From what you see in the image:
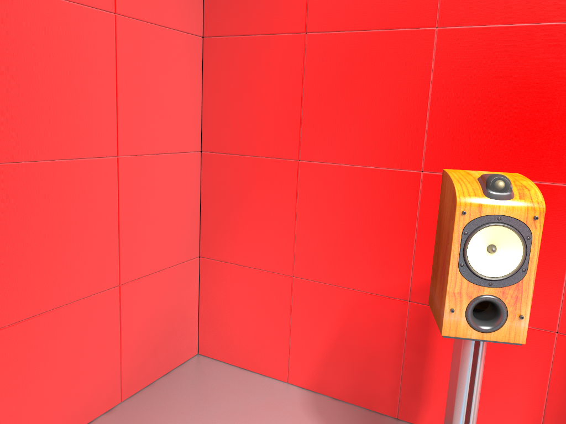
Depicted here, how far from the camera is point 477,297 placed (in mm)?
1213

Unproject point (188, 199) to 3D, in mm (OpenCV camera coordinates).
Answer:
(-424, -58, 2207)

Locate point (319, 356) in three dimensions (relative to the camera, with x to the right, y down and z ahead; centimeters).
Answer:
(16, 62, 210)

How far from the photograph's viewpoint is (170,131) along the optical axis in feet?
6.70

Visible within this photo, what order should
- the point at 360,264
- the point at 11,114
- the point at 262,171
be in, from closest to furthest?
the point at 11,114
the point at 360,264
the point at 262,171

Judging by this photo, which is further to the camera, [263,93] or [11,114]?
[263,93]

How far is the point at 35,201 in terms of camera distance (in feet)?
5.04

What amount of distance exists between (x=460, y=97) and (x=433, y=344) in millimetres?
913

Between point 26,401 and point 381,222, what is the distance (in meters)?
1.38

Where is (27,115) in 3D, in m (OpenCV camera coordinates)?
(-0.77, -0.29, 1.48)

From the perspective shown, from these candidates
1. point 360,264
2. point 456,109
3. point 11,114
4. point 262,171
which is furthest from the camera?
point 262,171

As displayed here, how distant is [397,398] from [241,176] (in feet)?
3.68

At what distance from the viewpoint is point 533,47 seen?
61.5 inches

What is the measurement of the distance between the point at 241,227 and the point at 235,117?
1.60 feet

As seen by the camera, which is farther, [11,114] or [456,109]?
[456,109]

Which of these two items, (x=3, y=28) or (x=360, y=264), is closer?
(x=3, y=28)

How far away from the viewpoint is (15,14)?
140 centimetres

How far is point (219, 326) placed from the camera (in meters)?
2.34

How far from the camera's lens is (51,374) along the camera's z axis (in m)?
1.67

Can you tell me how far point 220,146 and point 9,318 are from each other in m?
1.08

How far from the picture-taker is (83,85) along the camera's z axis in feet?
5.36

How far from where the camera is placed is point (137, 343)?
203 centimetres

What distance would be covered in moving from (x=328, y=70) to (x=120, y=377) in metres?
1.47
